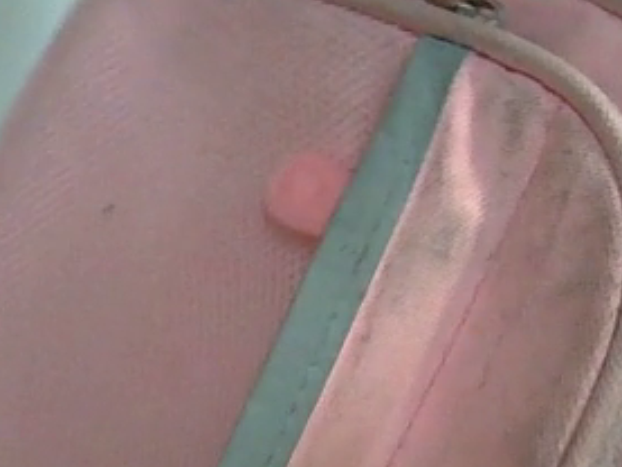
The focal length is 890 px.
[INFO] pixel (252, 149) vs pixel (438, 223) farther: pixel (252, 149)
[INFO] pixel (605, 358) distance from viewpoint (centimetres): 11.7
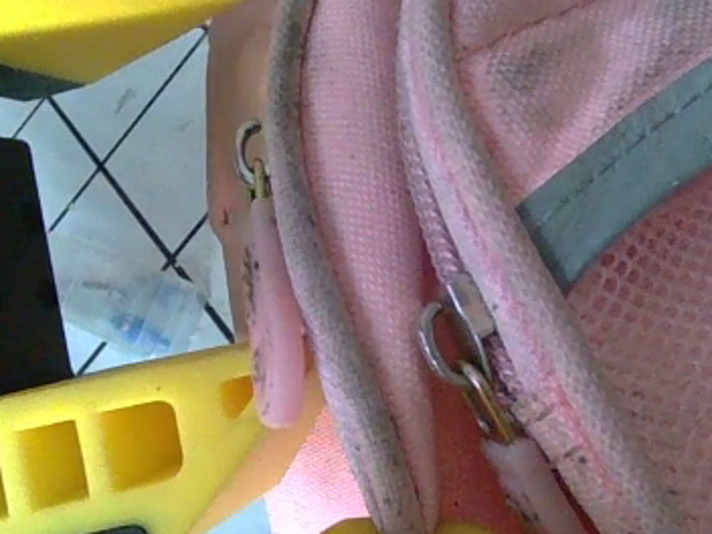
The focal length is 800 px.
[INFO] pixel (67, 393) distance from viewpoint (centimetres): 10.6
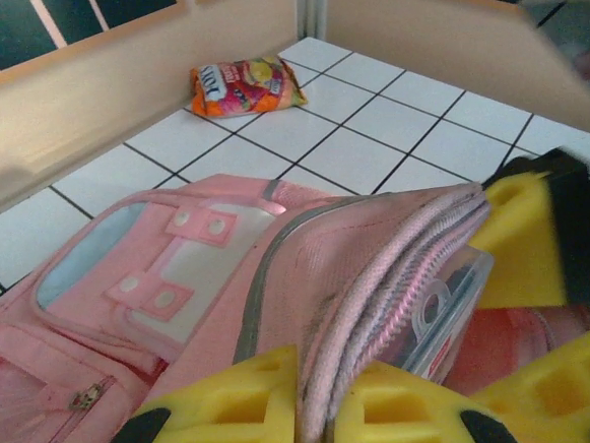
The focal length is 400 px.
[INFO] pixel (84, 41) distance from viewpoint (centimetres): 45.7
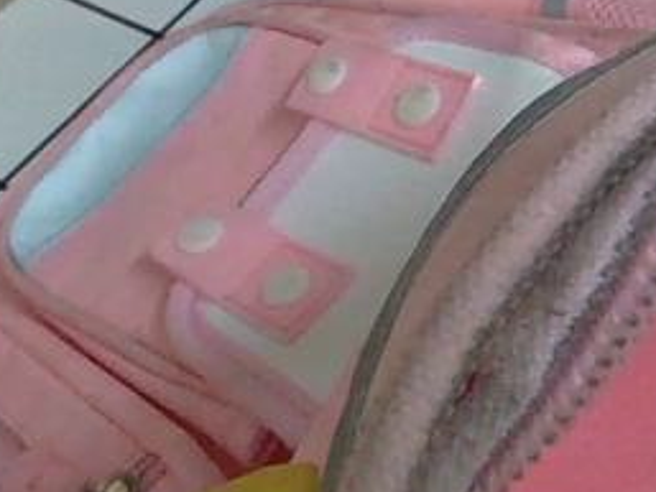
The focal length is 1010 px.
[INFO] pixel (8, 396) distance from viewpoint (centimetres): 26.6
